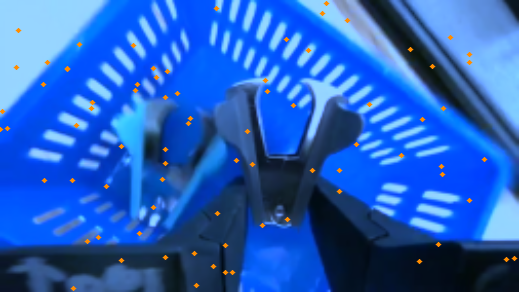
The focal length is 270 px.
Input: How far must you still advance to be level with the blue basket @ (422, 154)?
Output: approximately 2.6 cm
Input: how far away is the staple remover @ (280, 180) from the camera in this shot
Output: approximately 9.3 cm
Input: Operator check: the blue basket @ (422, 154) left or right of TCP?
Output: right
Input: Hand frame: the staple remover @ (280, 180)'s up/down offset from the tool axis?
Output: up by 1.1 cm
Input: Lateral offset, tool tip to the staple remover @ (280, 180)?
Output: left by 0.3 cm
